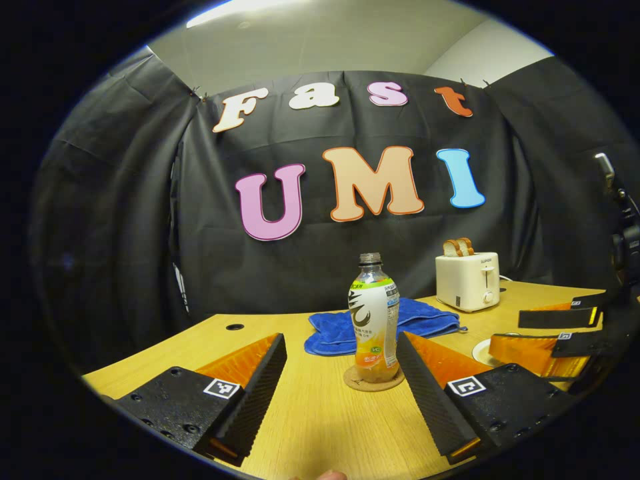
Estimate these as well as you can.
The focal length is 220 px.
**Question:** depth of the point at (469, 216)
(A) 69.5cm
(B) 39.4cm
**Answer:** (A)

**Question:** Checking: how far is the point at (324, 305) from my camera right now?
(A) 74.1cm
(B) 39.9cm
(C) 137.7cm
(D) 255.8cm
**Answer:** (A)

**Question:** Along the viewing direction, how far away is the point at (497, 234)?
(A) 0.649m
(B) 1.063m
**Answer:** (A)

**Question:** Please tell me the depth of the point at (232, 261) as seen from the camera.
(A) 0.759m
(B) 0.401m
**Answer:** (A)

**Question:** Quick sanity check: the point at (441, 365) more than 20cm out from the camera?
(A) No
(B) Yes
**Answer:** (A)

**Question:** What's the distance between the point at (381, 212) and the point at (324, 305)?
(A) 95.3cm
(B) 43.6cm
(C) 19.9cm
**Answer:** (B)

